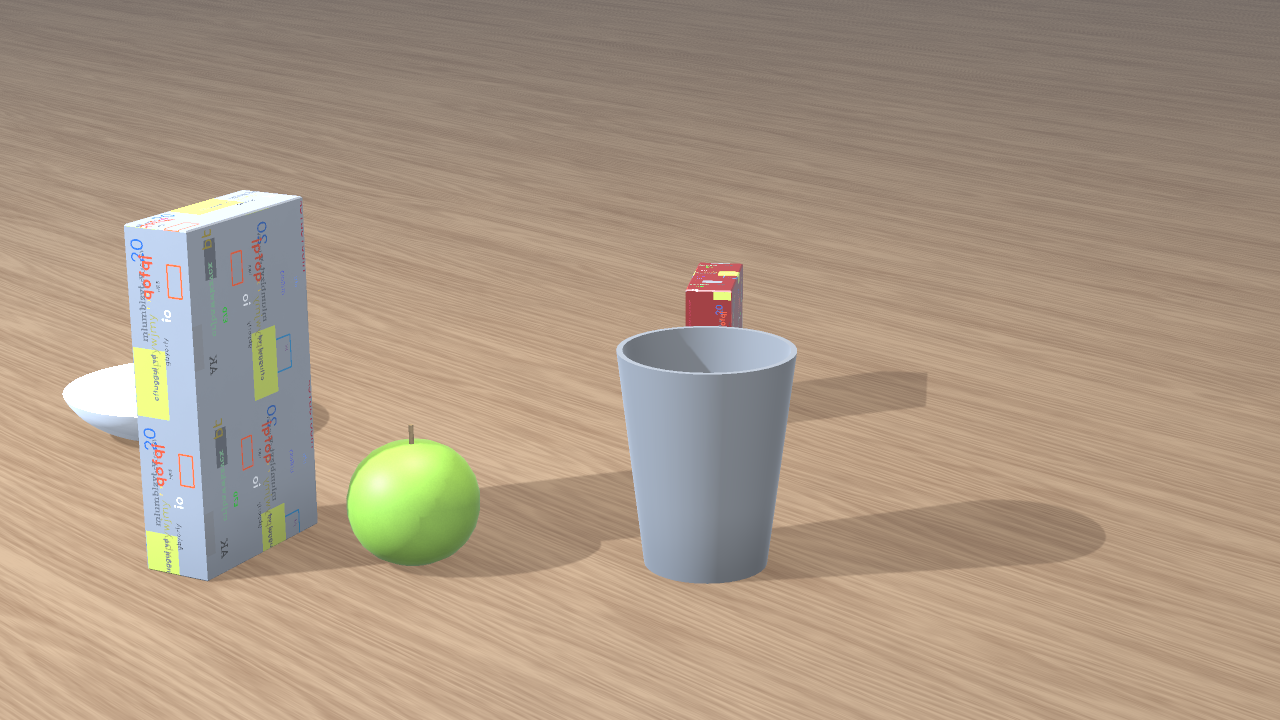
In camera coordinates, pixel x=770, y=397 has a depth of 1.06 m.
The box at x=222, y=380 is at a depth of 1.08 m.
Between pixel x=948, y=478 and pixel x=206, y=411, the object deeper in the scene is pixel x=948, y=478.
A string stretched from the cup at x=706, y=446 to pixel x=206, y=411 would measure 0.25 m.
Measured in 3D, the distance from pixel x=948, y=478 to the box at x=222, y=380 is 0.42 m.
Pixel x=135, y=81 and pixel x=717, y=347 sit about 1.78 m from each other.
